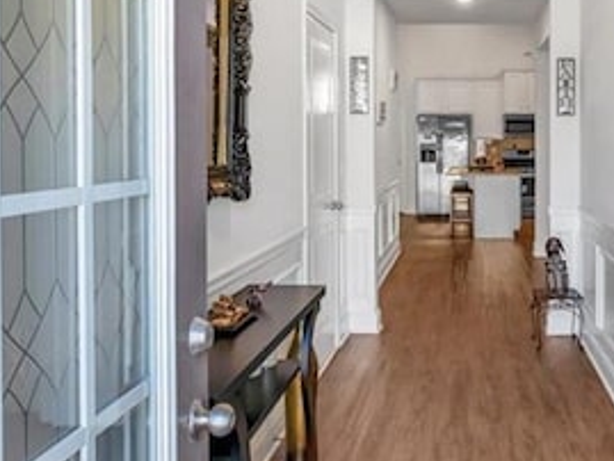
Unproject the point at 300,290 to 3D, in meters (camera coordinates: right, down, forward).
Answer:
(0.00, 0.22, 2.66)

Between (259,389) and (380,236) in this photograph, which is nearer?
(259,389)

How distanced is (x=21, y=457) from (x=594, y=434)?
107 inches

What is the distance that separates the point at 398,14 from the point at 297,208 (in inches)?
171

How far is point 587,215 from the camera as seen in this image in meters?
4.06

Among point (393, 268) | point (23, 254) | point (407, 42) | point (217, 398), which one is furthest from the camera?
point (407, 42)

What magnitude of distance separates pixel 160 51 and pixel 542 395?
2.99m

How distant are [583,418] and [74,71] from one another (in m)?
2.93

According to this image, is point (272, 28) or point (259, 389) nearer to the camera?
point (259, 389)

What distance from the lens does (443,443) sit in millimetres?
2997

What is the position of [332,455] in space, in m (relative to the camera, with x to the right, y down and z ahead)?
(0.14, 0.94, 3.01)

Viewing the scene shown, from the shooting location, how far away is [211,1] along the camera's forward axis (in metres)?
2.32

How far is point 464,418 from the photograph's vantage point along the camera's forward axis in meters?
3.23

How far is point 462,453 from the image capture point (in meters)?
2.89

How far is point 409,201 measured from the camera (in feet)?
35.5

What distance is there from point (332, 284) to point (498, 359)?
3.73 feet

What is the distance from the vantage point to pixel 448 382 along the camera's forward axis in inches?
146

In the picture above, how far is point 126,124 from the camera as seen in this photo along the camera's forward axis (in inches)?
40.9

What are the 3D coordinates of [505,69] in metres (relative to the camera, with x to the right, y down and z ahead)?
(3.01, -2.45, 9.69)

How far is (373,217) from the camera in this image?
4.75 m

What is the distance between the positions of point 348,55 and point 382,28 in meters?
1.41

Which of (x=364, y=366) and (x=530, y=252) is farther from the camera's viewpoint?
(x=530, y=252)

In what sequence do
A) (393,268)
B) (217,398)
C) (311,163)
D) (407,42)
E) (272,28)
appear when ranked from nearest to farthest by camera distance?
1. (217,398)
2. (272,28)
3. (311,163)
4. (393,268)
5. (407,42)
